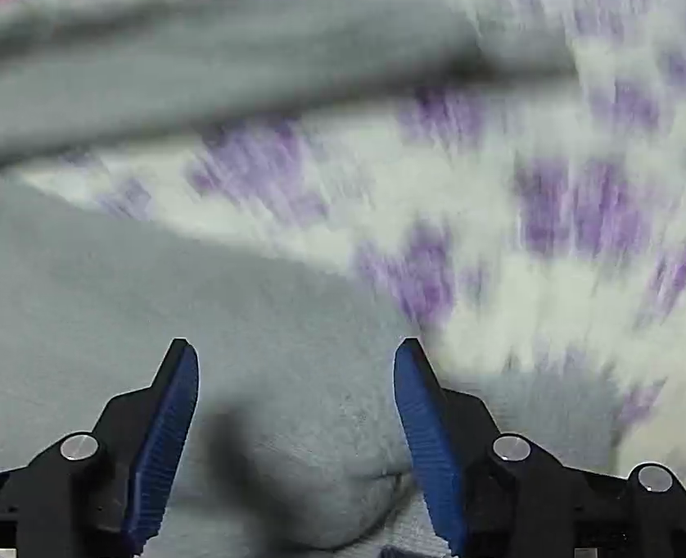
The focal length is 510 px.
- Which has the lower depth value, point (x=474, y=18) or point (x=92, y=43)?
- Point (x=474, y=18)
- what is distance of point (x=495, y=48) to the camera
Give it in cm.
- Roughly 26.2 cm
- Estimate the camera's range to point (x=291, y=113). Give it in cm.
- Roughly 24.8 cm
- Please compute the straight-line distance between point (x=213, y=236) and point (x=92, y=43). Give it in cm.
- Roughly 30.1 cm
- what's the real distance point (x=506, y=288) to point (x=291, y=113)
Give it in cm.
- Roughly 14.4 cm
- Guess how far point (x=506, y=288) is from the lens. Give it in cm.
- Roughly 16.8 cm
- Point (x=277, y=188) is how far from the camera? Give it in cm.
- Roughly 21.3 cm
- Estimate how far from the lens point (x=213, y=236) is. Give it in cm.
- Roughly 20.1 cm
